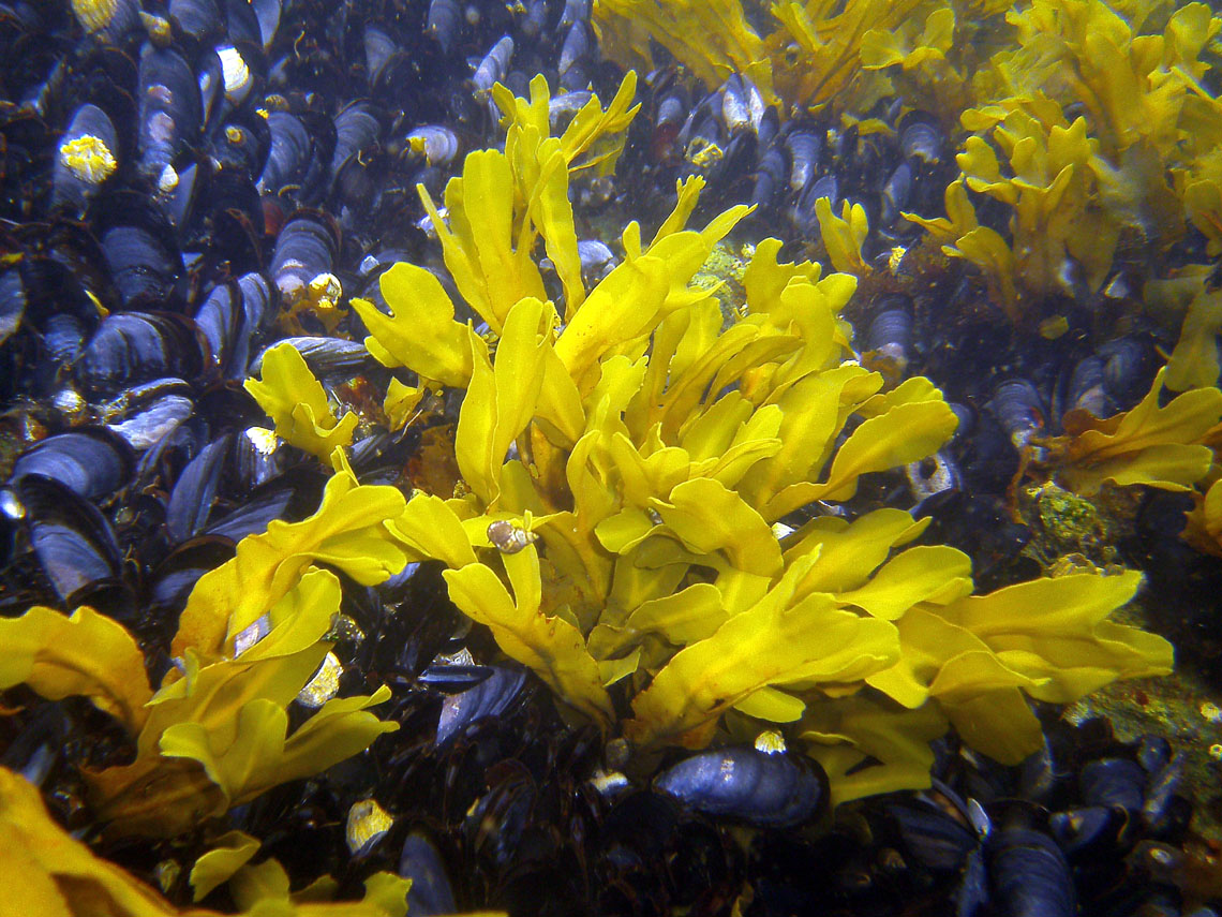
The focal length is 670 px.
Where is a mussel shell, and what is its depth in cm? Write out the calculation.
Pixel: (748, 785)
Endpoints: (657, 777), (826, 793)
Size in pixels = sqrt((826 - 657)^2 + (793 - 777)^2) = 170 px
Actual size: about 5.0 cm
Depth = focal length * actual size / size in pixels = 670 * 5.0 / 170 = 19.7 cm
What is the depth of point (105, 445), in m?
0.251
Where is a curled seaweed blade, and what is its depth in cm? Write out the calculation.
Pixel: (759, 662)
Endpoints: (625, 725), (887, 622)
Size in pixels = sqrt((887 - 625)^2 + (725 - 622)^2) = 282 px
Actual size: about 7.7 cm
Depth = focal length * actual size / size in pixels = 670 * 7.7 / 282 = 18.3 cm
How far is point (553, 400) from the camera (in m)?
0.212
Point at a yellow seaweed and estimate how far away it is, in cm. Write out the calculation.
Pixel: (288, 560)
Endpoints: (172, 646), (401, 497)
Size in pixels = sqrt((401 - 172)^2 + (646 - 497)^2) = 273 px
Actual size: about 7.7 cm
Depth = focal length * actual size / size in pixels = 670 * 7.7 / 273 = 18.9 cm
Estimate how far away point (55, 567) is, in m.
0.209
